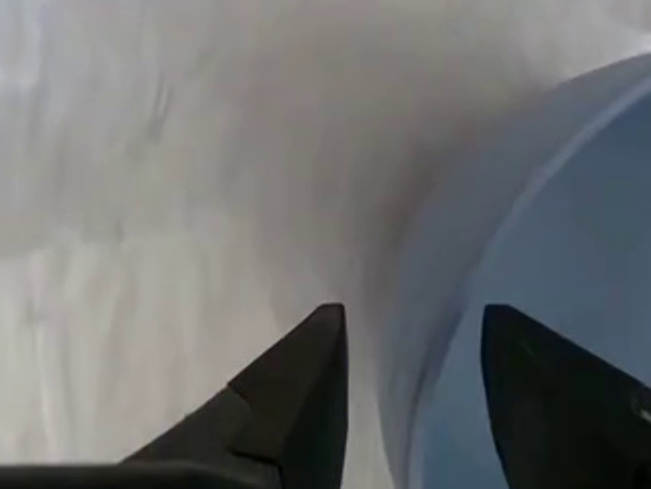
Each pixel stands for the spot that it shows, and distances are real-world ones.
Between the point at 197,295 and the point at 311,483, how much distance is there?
11.0 centimetres

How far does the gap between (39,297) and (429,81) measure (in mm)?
117

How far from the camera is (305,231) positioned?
0.182 m

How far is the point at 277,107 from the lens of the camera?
16.8 centimetres

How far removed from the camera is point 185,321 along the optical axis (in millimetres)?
178

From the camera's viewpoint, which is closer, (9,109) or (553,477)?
(553,477)

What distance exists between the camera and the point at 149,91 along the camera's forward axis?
0.156 meters

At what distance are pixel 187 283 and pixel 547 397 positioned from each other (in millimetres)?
117

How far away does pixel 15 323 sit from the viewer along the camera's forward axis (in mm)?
162

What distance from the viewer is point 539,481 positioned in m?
0.081

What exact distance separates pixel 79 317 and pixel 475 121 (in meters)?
0.122

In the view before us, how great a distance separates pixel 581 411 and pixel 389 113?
124 mm

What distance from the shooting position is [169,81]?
0.516 feet

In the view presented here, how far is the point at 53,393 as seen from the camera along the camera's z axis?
0.561ft

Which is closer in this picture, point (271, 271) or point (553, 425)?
point (553, 425)

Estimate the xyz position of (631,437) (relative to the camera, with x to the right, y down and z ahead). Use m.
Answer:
(0.030, 0.019, 0.062)

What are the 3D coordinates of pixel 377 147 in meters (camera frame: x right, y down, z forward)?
(0.015, -0.027, 0.182)

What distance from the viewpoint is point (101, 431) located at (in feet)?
0.587

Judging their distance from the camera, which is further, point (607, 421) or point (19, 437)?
point (19, 437)

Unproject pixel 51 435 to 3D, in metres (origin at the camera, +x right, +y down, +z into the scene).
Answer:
(-0.072, 0.050, 0.174)

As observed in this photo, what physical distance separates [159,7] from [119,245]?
0.059 meters
